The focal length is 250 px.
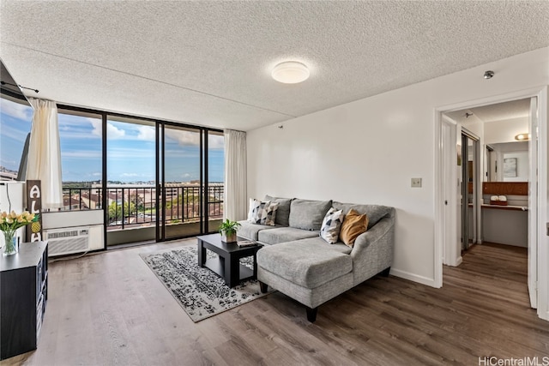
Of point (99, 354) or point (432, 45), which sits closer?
point (99, 354)

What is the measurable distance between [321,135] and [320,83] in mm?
1221

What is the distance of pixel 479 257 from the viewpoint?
3830mm

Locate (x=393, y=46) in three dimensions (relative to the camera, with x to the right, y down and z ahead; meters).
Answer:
(1.04, -1.19, 2.16)

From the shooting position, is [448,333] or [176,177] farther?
[176,177]

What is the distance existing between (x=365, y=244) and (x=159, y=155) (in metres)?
3.98

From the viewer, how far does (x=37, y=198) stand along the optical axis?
3367 millimetres

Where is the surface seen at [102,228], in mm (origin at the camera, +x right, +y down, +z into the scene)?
(-2882, 762, 4152)

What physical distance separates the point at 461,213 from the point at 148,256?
500 cm

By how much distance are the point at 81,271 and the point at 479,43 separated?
501 centimetres

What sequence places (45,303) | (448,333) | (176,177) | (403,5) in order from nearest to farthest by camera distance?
(403,5) → (448,333) → (45,303) → (176,177)

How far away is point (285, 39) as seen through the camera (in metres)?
2.02

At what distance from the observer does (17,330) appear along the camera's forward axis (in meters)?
1.72

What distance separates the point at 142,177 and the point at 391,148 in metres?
4.74

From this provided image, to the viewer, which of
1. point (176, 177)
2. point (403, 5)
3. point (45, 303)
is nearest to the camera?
point (403, 5)

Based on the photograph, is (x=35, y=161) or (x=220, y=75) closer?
(x=220, y=75)

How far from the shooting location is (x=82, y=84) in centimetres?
300

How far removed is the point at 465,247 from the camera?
422 cm

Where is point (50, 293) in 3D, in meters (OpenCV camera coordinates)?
(-2.36, 1.16, 2.60)

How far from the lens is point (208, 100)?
3617mm

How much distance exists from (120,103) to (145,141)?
1728mm

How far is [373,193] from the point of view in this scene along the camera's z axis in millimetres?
3385

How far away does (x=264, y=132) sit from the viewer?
5.37 metres
